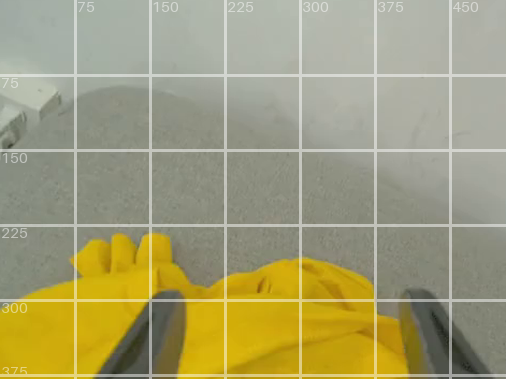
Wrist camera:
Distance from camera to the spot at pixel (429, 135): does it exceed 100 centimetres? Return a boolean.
false

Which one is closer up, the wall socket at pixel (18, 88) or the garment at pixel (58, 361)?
garment

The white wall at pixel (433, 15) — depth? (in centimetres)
46.1

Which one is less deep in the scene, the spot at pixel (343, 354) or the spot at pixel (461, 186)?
spot at pixel (343, 354)

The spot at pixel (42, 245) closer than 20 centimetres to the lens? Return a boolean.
false

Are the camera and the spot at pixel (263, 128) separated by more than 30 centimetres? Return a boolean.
true

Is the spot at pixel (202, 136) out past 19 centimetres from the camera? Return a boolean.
true

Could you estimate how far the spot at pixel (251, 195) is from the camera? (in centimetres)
42.7

